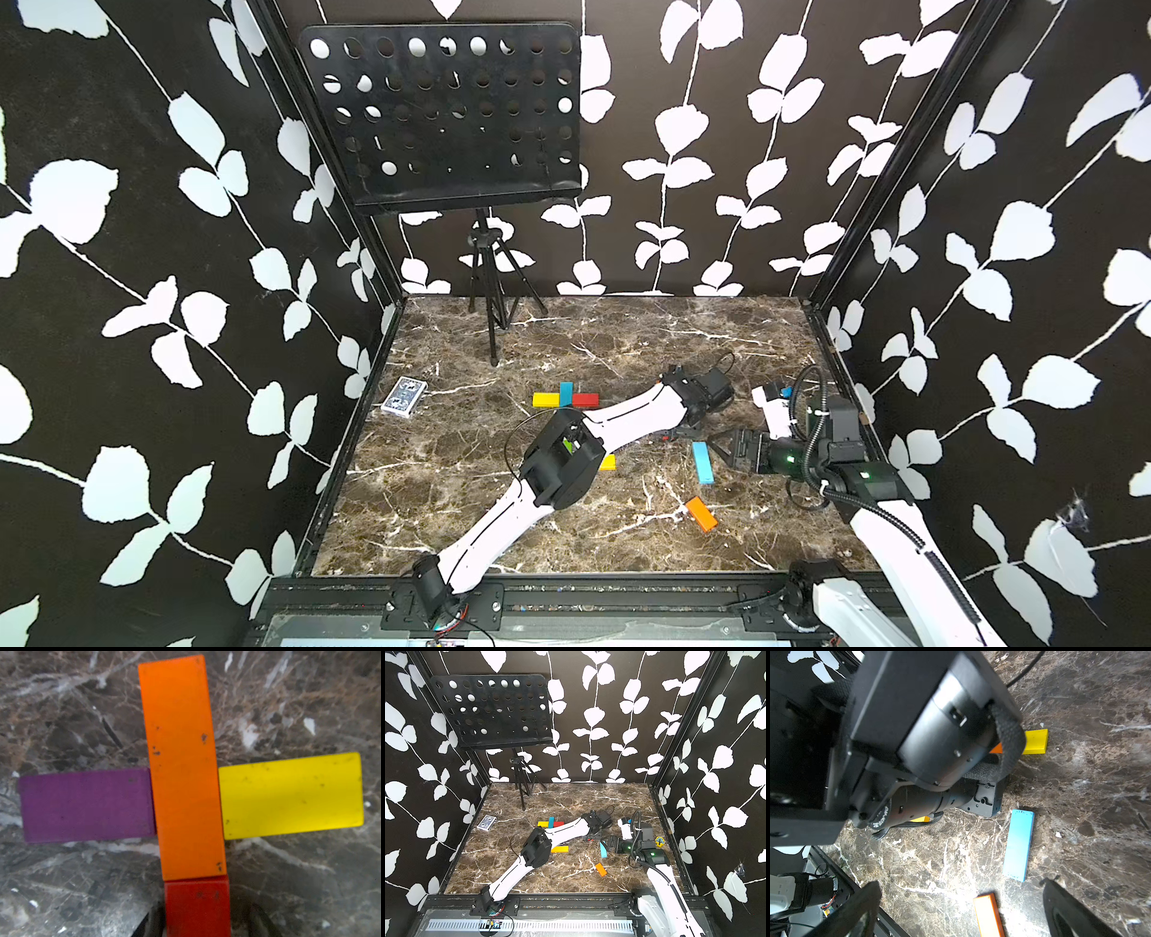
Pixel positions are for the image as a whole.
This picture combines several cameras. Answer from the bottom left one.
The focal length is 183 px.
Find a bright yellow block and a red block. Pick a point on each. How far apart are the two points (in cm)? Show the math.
Bright yellow block: pixel (291, 795), depth ≈ 7.8 cm
Red block: pixel (199, 928), depth ≈ 8.2 cm
Difference across the image ≈ 6.8 cm
Depth difference = 8.2 - 7.8 = 0.4 cm
Distance = √(difference across the image² + depth difference²) = √(6.8² + 0.4²) = 6.8 cm
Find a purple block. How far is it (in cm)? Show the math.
Position in the image: (87, 804)
Edge pixels: (21, 811), (153, 801)
Size in pixels = √((153 - 21)² + (811 - 801)²) = 132 px
True size ≈ 5.9 cm
Distance = focal length · true size / size in pixels = 183 · 5.9 / 132 = 8.2 cm
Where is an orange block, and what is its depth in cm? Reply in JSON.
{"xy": [183, 764], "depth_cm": 7.8}
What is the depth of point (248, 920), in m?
0.09
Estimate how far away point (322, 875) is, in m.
0.10
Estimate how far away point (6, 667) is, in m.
0.09
